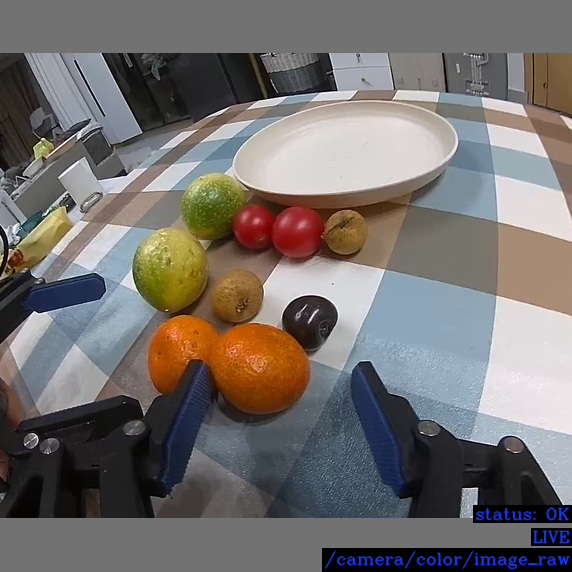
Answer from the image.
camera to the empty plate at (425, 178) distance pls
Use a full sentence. In camera coordinates, the empty plate at (425, 178) has a depth of 190 mm.
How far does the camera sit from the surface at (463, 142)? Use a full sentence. From the lens, the surface at (463, 142) is about 254 mm away.
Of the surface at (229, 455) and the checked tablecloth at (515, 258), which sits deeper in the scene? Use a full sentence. Between the surface at (229, 455) and the checked tablecloth at (515, 258), the more distant from the lens is the checked tablecloth at (515, 258).
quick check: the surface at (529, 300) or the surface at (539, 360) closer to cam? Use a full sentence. The surface at (529, 300) and the surface at (539, 360) differ in depth, and the closer of them is the surface at (539, 360).
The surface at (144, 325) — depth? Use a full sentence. From the viewpoint of this photo, the surface at (144, 325) is 202 mm away.
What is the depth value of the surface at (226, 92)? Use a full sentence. Along the camera's viewing axis, the surface at (226, 92) is 1919 mm out.
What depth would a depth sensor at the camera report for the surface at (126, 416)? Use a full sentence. Along the camera's viewing axis, the surface at (126, 416) is 91 mm out.
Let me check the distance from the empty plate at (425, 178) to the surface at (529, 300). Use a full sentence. The Euclidean distance from the empty plate at (425, 178) to the surface at (529, 300) measures 108 mm.
